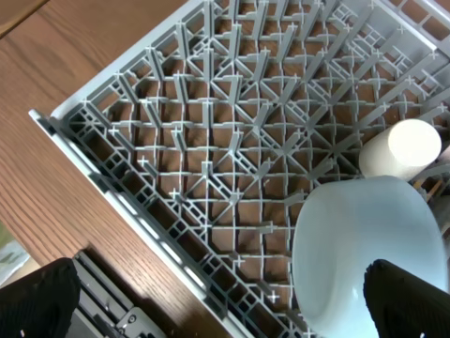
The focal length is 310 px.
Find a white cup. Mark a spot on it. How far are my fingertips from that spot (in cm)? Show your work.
Where the fingertips would meet: pixel (216, 277), depth ≈ 9.5 cm
White cup: pixel (402, 149), depth ≈ 34.2 cm
Forward = object depth − fingertip depth = 34.2 − 9.5 = 24.7 cm
Right of the fingertips ≈ 20.8 cm
Down from the fingertips ≈ -5.6 cm
Total distance = √(forward² + right² + down²) = √(24.7² + 20.8² + (-5.6)²) = 32.8 cm
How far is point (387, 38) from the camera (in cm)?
48.8
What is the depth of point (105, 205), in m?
0.446
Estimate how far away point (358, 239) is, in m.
0.157
